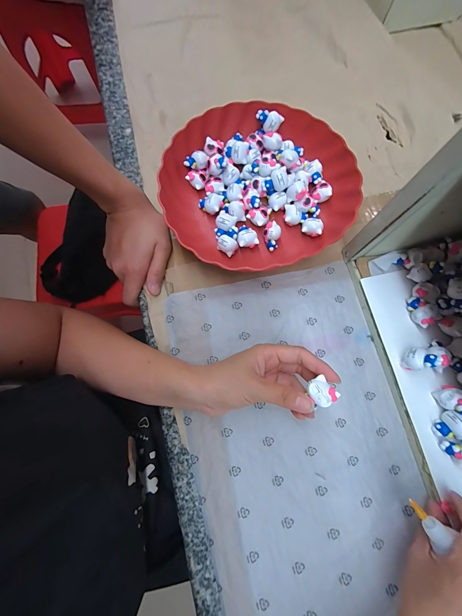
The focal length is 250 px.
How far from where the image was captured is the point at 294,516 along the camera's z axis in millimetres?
260

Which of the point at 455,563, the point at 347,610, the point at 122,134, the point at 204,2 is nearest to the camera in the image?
the point at 455,563

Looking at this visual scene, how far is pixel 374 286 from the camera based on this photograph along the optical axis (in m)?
0.306

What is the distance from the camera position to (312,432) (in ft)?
0.911

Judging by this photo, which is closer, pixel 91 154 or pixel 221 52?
pixel 91 154

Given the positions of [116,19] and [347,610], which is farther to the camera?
[116,19]

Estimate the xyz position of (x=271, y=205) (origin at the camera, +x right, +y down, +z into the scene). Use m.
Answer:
(0.054, -0.137, 0.337)

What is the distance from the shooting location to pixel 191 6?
0.445m

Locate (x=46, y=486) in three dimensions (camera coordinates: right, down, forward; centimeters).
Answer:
(-13.0, 12.5, 17.8)

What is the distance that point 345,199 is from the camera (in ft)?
1.062

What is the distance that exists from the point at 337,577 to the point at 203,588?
133 millimetres

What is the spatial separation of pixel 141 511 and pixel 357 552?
22.1cm

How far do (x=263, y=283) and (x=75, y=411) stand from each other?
0.236 m

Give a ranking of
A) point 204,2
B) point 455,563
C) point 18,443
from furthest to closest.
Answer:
1. point 204,2
2. point 455,563
3. point 18,443

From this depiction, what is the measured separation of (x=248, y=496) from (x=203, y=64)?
62.2 centimetres

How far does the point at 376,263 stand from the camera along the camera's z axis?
1.014ft

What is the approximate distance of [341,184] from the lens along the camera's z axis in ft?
1.094

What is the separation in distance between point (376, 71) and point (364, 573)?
68.3cm

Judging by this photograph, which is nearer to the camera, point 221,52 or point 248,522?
point 248,522

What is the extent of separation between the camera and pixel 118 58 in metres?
0.433

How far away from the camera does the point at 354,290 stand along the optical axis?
0.318 metres

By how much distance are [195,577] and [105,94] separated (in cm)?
65.9

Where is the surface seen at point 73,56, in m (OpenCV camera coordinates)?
(-0.884, -1.407, 1.423)
